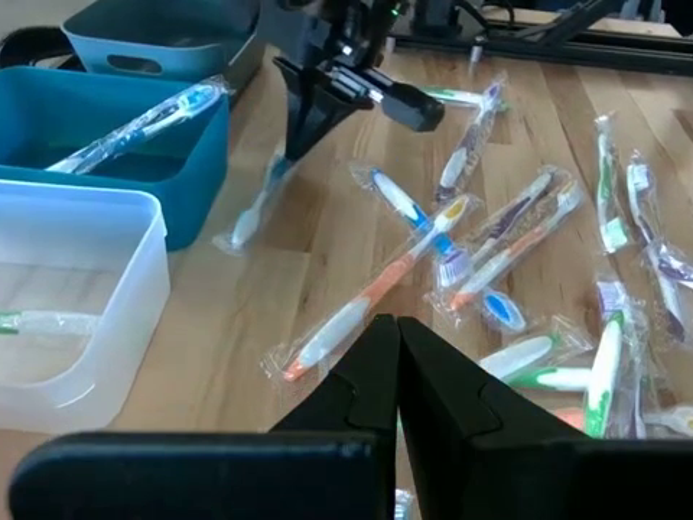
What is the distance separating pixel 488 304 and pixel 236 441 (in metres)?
0.29

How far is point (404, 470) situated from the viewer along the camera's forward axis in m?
0.24

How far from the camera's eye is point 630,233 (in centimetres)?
36.8

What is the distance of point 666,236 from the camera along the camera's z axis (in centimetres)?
37.1

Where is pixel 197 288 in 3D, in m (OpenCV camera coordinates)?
(-0.100, 0.019, 0.316)

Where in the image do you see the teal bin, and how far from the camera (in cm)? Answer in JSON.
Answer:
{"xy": [46, 152], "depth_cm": 40.7}

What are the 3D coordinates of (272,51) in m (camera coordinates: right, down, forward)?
(-0.092, -0.258, 0.581)

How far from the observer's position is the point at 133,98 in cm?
38.3

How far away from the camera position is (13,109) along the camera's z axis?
0.38 meters

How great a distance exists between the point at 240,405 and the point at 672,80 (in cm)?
64.3

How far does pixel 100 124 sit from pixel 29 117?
57 mm

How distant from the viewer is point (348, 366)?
0.255 ft

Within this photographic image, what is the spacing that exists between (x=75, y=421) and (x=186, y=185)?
15.3cm

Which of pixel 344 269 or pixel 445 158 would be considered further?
pixel 445 158

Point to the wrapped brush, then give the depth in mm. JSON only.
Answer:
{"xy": [260, 202], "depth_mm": 380}

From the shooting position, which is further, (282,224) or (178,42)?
(178,42)

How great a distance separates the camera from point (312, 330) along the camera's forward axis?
0.30m

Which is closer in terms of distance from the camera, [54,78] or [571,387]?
[571,387]

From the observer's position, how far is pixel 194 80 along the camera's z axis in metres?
0.40
